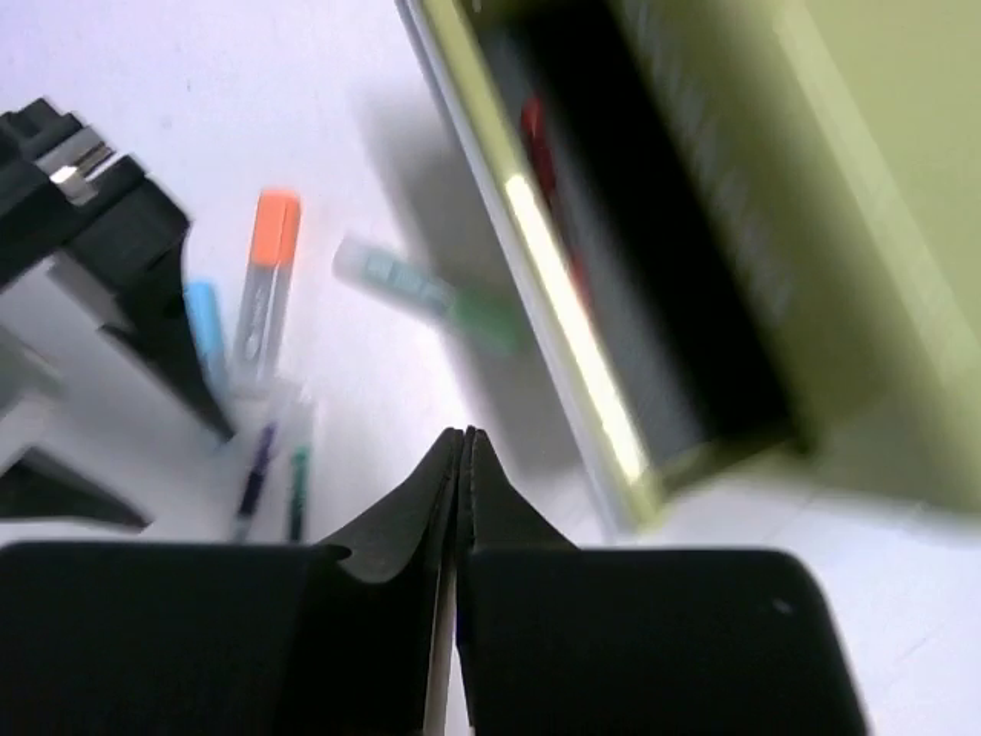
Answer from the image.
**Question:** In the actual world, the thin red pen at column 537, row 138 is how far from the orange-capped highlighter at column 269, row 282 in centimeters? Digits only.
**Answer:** 17.3

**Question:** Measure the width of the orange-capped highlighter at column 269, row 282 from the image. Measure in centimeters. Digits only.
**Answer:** 2.5

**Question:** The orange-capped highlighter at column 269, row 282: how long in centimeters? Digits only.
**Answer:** 11.2

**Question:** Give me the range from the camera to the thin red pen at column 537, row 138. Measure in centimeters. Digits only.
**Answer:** 28.0

